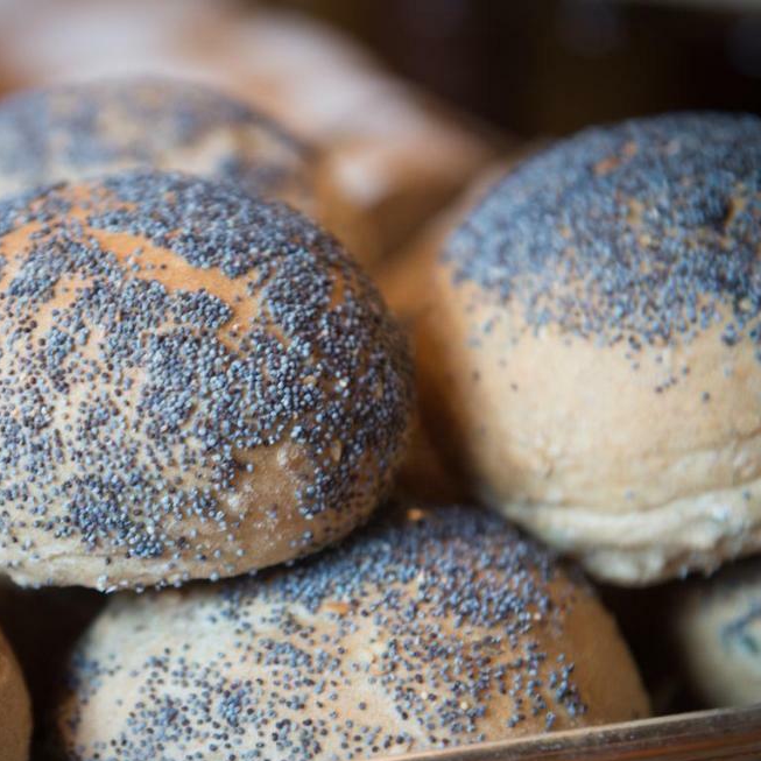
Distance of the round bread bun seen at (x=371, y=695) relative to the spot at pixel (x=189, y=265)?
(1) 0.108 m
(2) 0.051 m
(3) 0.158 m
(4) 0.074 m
4
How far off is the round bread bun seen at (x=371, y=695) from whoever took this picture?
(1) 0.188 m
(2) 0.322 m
2
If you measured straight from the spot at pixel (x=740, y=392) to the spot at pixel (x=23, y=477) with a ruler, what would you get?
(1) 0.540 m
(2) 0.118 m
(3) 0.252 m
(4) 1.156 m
2
